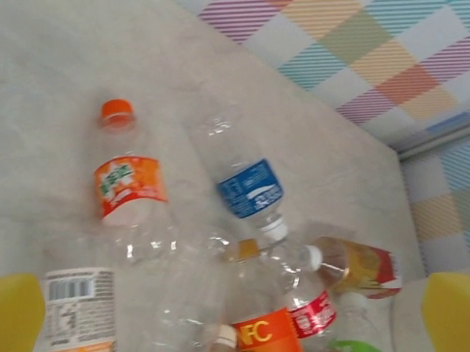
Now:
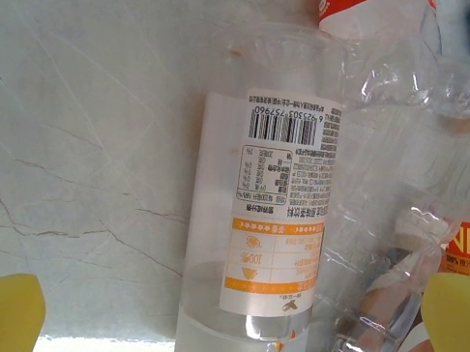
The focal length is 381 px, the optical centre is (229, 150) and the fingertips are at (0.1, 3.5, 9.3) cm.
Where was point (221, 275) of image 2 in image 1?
out of view
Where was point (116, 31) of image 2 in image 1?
out of view
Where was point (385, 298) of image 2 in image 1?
out of view
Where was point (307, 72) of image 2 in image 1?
[82, 254]
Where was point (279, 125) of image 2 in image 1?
[66, 288]
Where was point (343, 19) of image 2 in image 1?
[111, 218]
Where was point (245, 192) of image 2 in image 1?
[49, 335]
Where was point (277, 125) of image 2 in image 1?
[64, 289]
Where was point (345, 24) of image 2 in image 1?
[113, 220]
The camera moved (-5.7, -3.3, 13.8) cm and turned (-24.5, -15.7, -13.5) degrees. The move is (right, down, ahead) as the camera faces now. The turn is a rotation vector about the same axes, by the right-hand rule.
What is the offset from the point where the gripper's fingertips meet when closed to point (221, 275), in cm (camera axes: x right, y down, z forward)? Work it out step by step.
Same point in image 1: out of view, so can't triangulate
Depth: about 14.3 cm
Right of the camera = (x - centre x) * depth / focal length = (221 - 229) * 14.3 / 381 = -0.3 cm
Down from the camera = (y - centre y) * depth / focal length = (275 - 150) * 14.3 / 381 = 4.7 cm
From the fingertips = (right, down, depth) - fingertips = (-0.3, 4.7, 14.3) - (0.1, 3.5, 9.3) = (-0.4, 1.2, 5.0) cm
Would the fingertips close on that exact spot? no
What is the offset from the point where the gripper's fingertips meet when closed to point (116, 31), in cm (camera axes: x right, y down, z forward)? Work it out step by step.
Same point in image 1: out of view, so can't triangulate
Depth: about 15.9 cm
Right of the camera = (x - centre x) * depth / focal length = (116 - 229) * 15.9 / 381 = -4.7 cm
Down from the camera = (y - centre y) * depth / focal length = (31 - 150) * 15.9 / 381 = -5.0 cm
From the fingertips = (right, down, depth) - fingertips = (-4.7, -5.0, 15.9) - (0.1, 3.5, 9.3) = (-4.8, -8.5, 6.6) cm
Would the fingertips close on that exact spot? no
